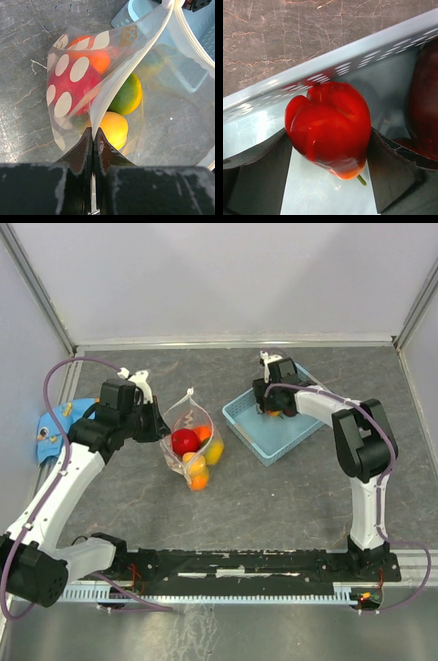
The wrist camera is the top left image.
Operator: If I'm looking through this camera, how far away is the bag seen at [183, 112] (centimeters)? Leave out the unit.
Robot: 45.8
Operator: What's the depth of the surface at [98, 160] in this frame (centimeters)? Leave out the unit.
Robot: 8.2
Operator: Depth of the surface at [137, 147] from the viewer (centimeters)? Leave out the unit.
Robot: 40.6
